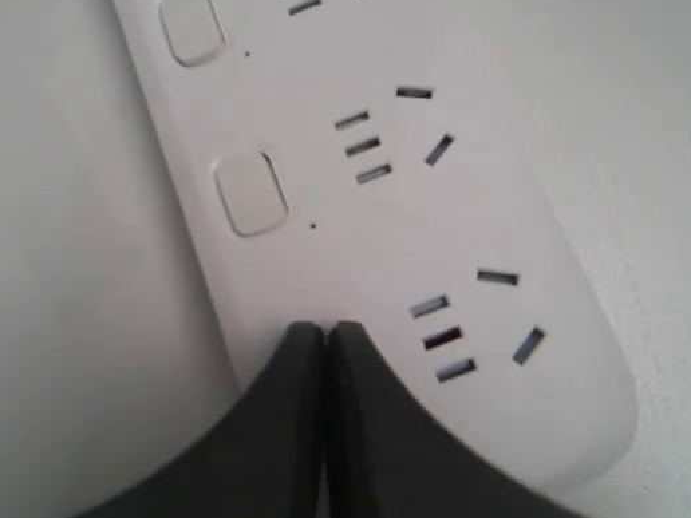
Along the gripper's pointing direction, how far is the fingertip plane from the strip near (480, 209)? I need it in metres. Just the number.
0.024

Would you say the strip near (480, 209) is left or right of the gripper?
right

In this camera frame, is the strip near (480, 209) above or below where the gripper is pointing, i.e. should it move up or down?
up

